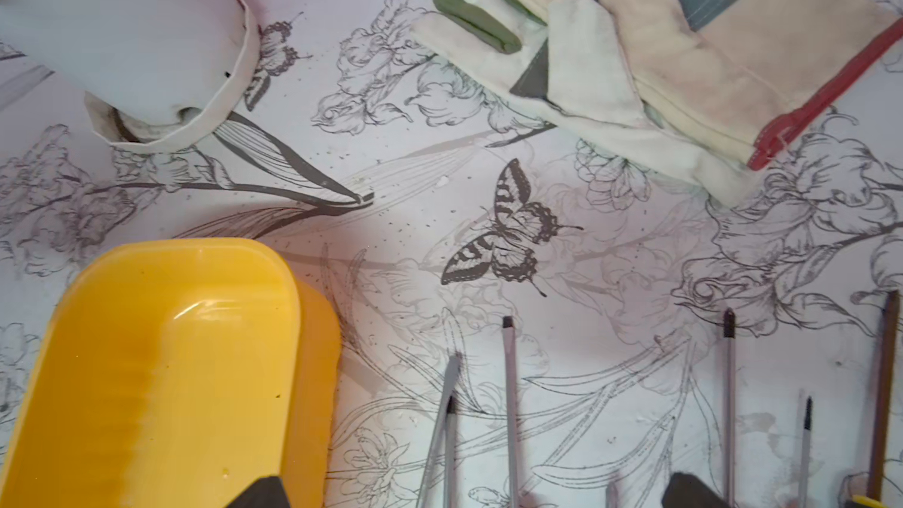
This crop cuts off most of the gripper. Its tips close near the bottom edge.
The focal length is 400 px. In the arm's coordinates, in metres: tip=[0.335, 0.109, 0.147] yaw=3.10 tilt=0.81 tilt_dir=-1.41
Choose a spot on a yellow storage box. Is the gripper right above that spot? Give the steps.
Yellow storage box: pixel (181, 396)
Spot straight below the gripper: (525, 455)
Gap right in the image ~ -0.232 m
Gap up in the image ~ 0.029 m
Image right, in the arm's axes = (cos(yaw), sin(yaw)) = (cos(3.10), sin(3.10)) = (-0.999, 0.042)
Image up, in the arm's axes = (-sin(yaw), cos(yaw)) = (-0.042, -0.999)
Move = gap right * image right + gap up * image up = -0.232 * (-0.999, 0.042) + 0.029 * (-0.042, -0.999) = (0.231, -0.039) m
New position = tip + move = (0.335, 0.109) + (0.231, -0.039) = (0.566, 0.070) m
Length of the move = sqrt(0.231**2 + (-0.039)**2) = 0.234 m
Lined up (within 0.02 m)? 0.234 >= 0.02, so no
